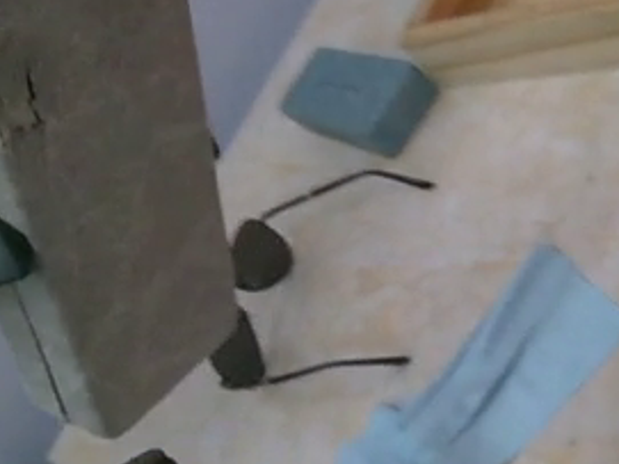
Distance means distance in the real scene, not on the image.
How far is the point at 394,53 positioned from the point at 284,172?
139 mm

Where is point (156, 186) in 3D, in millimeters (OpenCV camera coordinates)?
(-40, -12, 257)

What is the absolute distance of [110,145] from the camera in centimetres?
23.8

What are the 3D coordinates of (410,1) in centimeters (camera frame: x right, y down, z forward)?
(9.0, -19.8, 80.1)

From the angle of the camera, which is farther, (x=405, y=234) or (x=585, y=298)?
(x=405, y=234)

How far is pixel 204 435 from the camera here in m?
0.68

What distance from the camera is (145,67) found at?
23.9 cm

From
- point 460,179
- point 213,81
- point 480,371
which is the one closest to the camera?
point 480,371

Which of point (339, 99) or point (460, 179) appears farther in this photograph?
point (339, 99)

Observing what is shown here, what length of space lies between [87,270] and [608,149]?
362mm

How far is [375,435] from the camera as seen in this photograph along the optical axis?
1.733 feet

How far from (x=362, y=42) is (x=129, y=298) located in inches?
23.77

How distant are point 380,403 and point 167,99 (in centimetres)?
33.6

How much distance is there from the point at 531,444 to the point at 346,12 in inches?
21.76

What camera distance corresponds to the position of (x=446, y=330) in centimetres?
53.6

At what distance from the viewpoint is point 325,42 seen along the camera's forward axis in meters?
0.88

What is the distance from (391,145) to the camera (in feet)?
2.22

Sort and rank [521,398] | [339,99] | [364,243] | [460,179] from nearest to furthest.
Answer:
[521,398] → [460,179] → [364,243] → [339,99]

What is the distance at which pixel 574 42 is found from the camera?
548mm

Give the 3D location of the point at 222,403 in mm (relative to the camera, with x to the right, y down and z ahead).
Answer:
(-64, 129, 680)

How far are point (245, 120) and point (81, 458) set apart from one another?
387mm

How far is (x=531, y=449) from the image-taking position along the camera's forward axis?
1.440 feet

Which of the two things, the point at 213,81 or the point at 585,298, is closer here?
the point at 585,298
